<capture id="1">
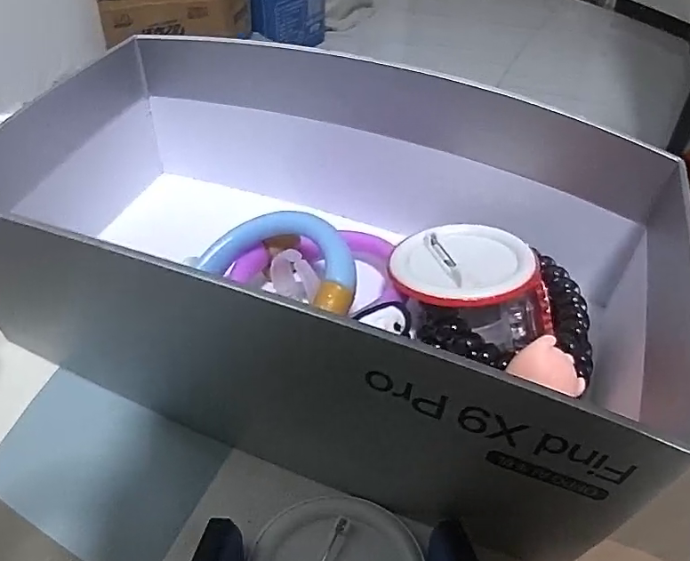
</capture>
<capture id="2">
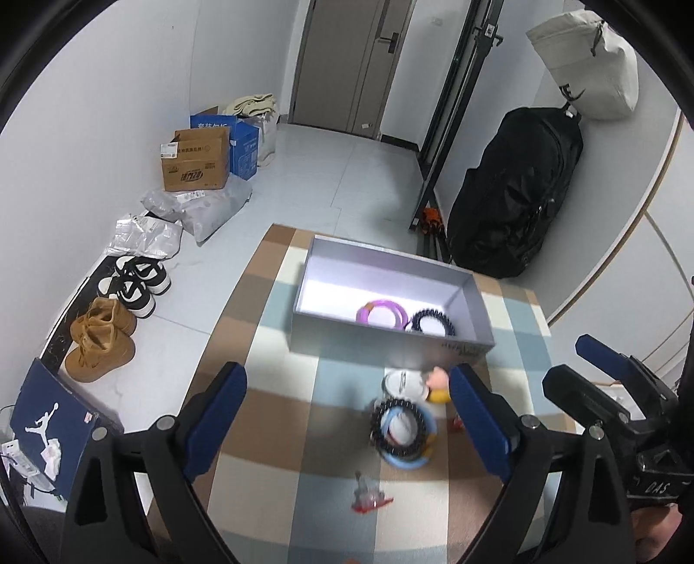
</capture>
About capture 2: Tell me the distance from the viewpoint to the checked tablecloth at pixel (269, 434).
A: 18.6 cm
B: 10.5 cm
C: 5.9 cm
A
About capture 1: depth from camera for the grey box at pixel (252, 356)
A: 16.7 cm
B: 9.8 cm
B
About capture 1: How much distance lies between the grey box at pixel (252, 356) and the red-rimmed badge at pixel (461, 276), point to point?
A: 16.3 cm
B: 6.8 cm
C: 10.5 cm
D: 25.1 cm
B
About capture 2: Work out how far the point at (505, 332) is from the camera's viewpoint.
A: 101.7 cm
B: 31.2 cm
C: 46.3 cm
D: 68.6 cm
B
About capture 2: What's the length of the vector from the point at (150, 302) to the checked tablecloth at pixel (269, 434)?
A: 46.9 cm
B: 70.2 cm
B
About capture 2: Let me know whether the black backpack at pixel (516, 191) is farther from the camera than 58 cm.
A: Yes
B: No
B
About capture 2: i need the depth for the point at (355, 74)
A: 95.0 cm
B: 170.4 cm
B
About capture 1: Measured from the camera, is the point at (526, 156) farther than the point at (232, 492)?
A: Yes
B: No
A
